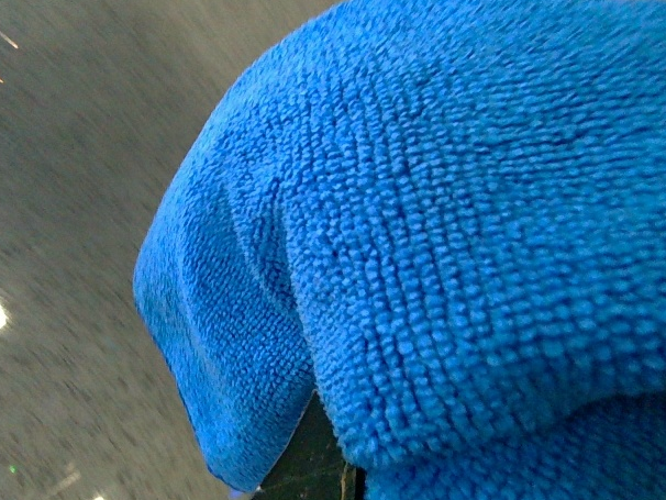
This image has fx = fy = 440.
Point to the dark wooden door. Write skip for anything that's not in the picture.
skip

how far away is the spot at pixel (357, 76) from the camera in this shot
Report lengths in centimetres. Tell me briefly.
It's 7 centimeters away.

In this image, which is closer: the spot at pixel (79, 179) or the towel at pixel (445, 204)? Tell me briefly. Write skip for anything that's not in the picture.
The towel at pixel (445, 204) is the nearer one.

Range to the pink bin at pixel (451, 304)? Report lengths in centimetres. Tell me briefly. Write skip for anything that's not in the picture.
skip

